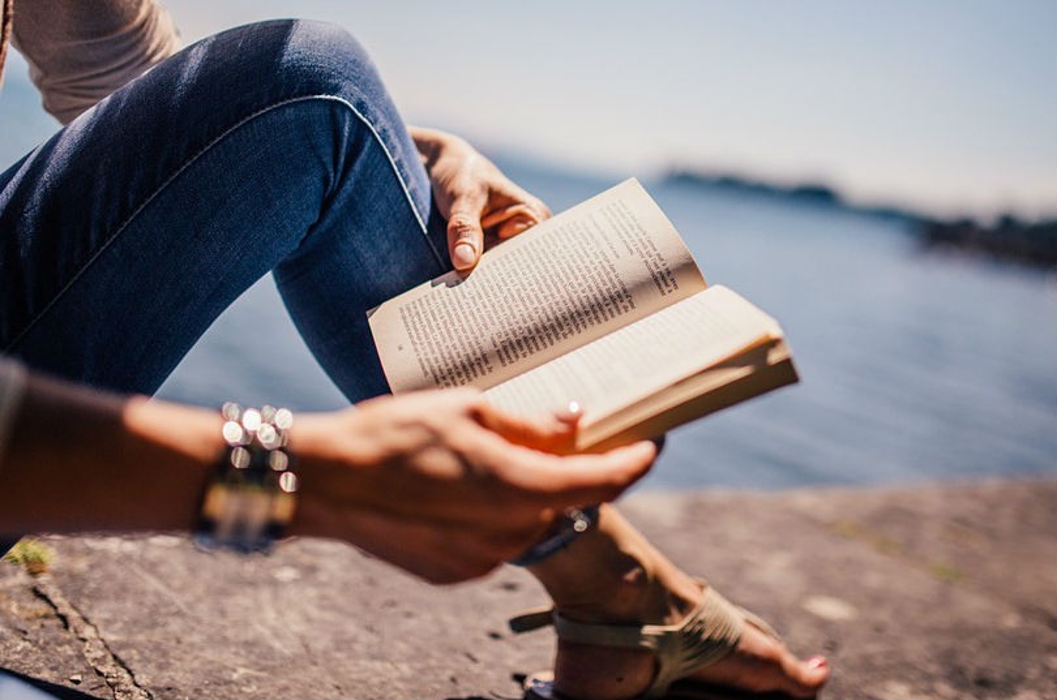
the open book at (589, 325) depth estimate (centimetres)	58.7
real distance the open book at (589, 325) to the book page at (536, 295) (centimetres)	3.5
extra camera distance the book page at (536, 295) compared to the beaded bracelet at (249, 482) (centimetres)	16.9
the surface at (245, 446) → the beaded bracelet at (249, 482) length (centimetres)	1.5
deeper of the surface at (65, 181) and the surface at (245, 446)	surface at (65, 181)
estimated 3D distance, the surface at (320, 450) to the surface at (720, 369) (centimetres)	18.3
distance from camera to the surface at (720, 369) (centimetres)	49.7
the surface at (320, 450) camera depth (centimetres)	43.9
